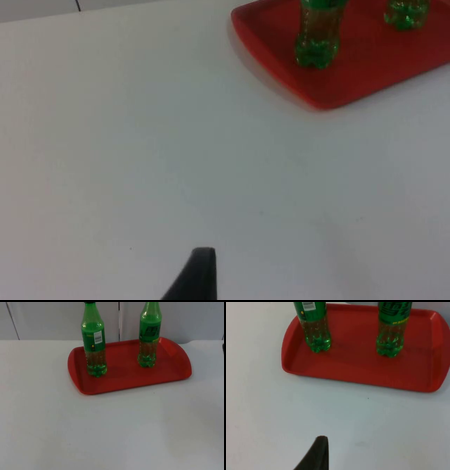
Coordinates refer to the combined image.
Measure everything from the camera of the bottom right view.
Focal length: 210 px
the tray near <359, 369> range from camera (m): 0.487
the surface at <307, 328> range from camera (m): 0.466
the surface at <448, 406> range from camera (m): 0.421
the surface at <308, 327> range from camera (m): 0.466
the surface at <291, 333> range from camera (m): 0.537
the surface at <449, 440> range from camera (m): 0.384
